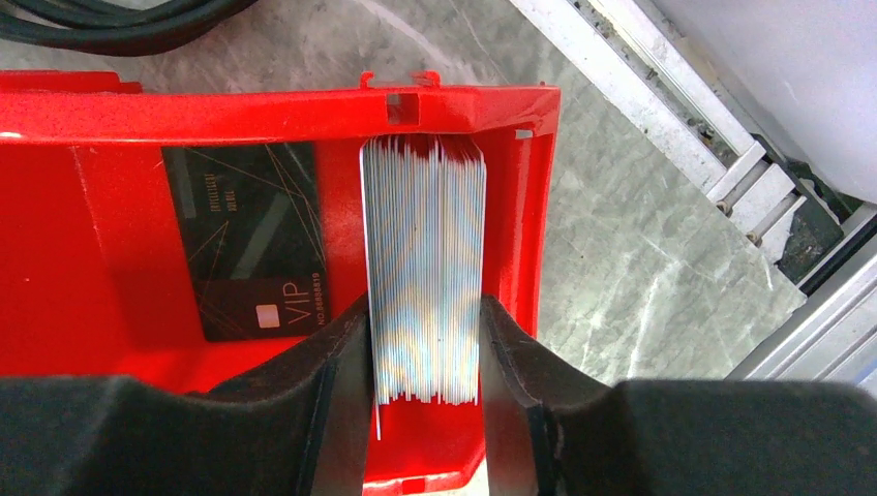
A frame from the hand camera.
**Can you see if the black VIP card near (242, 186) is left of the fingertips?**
yes

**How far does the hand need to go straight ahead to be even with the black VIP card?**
1.7 inches

